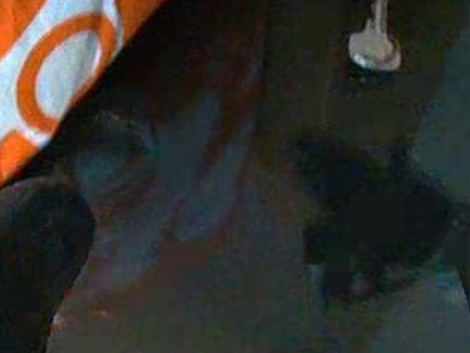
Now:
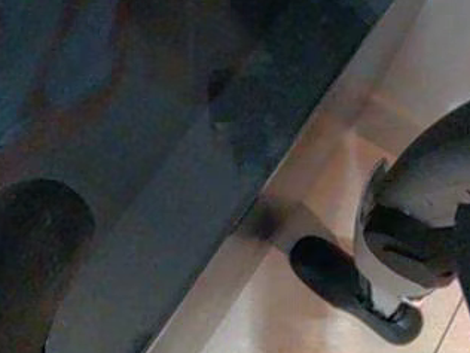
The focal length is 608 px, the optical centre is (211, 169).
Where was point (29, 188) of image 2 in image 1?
on the gripper
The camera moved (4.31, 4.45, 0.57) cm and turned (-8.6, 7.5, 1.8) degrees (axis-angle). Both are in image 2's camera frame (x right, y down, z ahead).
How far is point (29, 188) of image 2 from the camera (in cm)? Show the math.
Same point in image 1: it moves with the camera, so can't triangulate
Estimated depth ≈ 9.2 cm
